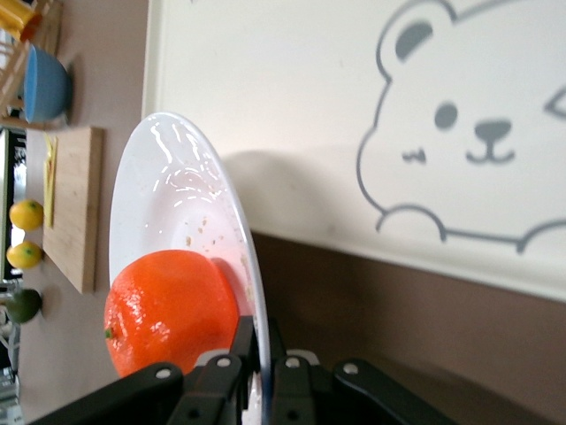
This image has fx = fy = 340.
Give the depth of the orange at [168, 318] relative to the camera. Answer in cm. Roughly is fine. Say it as you would aloud.
Answer:
Sixteen centimetres.
Where in the image can you see any tray?
Answer:
[309, 106]
I want to know how far point [157, 264] is from the camera. Answer in cm. Roughly is fine. Say it as you would aloud.
Answer:
Eighteen centimetres.
